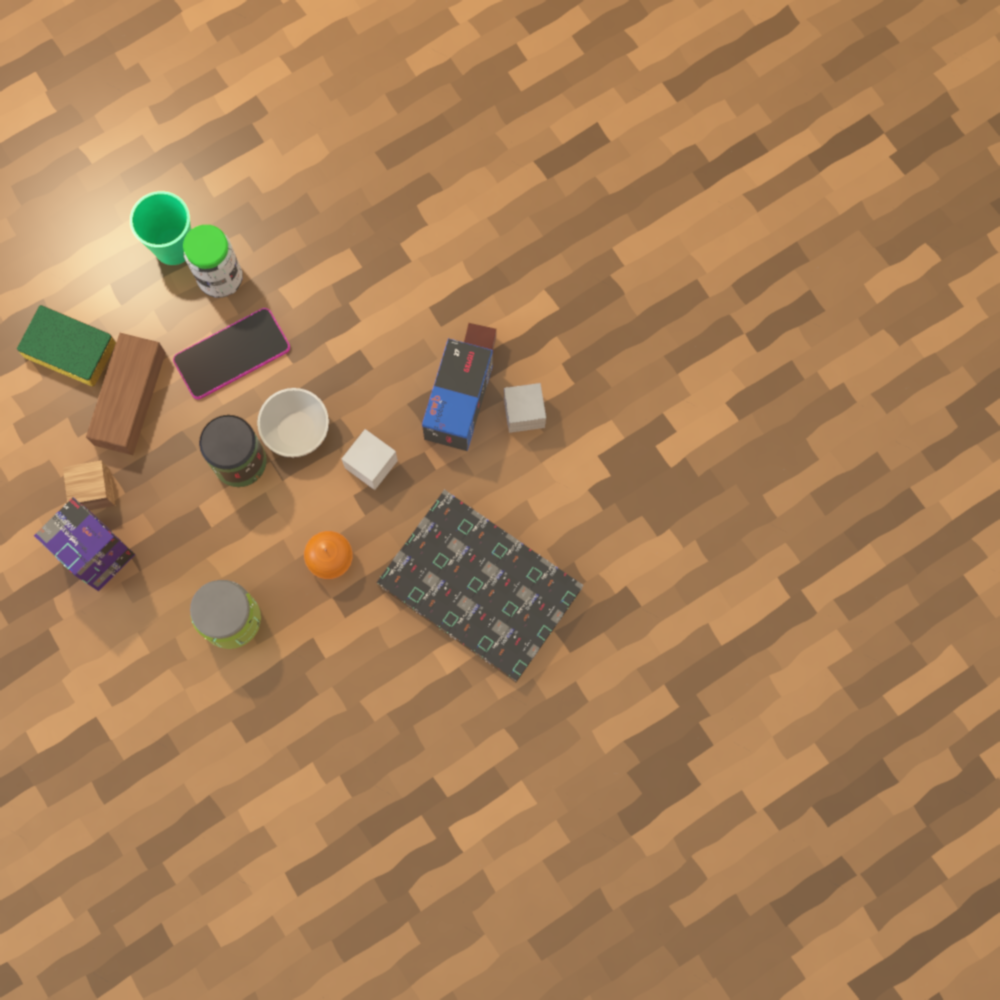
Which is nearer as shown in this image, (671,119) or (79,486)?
(79,486)

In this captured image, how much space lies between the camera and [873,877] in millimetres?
1990

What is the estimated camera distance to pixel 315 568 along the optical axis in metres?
2.025

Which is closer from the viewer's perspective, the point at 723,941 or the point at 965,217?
the point at 723,941

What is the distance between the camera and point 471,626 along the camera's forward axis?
6.669 ft

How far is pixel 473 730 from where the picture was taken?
2.027 m

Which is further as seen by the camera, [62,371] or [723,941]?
[62,371]

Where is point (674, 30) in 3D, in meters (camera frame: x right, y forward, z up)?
(0.257, 2.257, 0.692)

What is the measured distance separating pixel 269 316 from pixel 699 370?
1.989ft

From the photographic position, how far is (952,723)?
6.676ft

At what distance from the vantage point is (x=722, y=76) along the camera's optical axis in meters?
2.241

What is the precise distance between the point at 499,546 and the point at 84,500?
55.6 centimetres

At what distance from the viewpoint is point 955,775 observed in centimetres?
202.0

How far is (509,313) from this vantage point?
7.077 ft

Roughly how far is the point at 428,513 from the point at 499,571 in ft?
0.408

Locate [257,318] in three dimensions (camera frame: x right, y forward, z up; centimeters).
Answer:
(-33.9, 214.4, 25.4)

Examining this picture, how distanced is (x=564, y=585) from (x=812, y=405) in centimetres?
43.5
